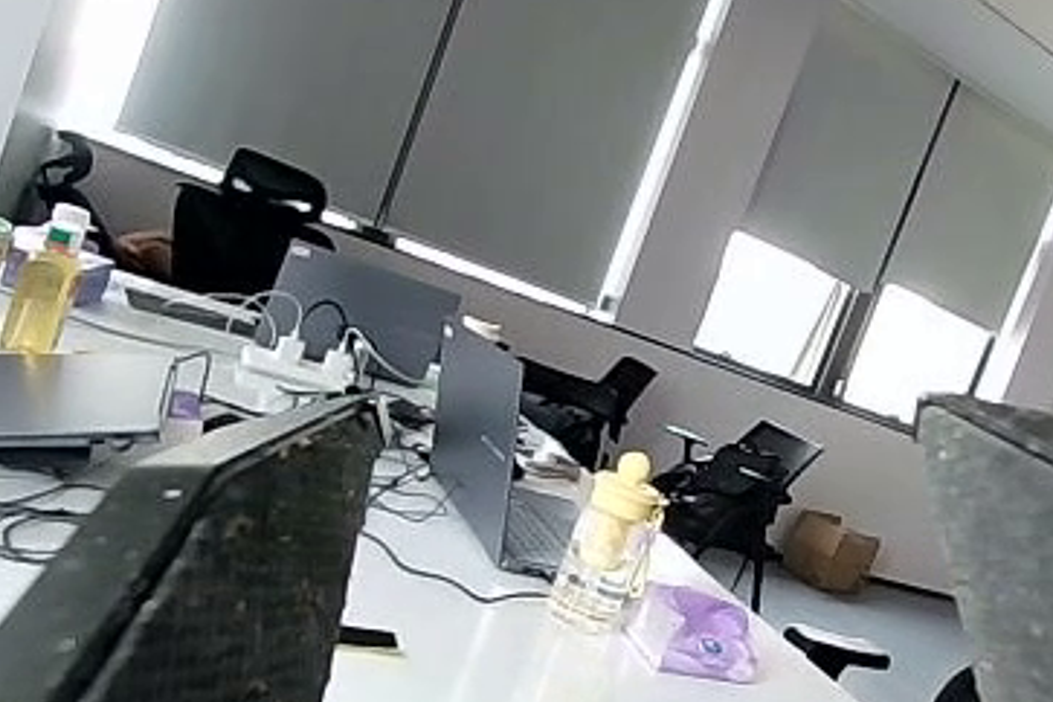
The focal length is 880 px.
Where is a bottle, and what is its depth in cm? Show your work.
Pixel: (619, 523)
Opposite edges: (582, 626), (646, 455)
Apparent size = sqrt((646 - 582)^2 + (626 - 455)^2) = 183 px
Physical size: about 18.8 cm
Depth = focal length * physical size / apparent size = 880 * 18.8 / 183 = 90.4 cm
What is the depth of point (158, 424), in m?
0.802
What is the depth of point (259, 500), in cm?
7.3
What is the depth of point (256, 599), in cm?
7.3
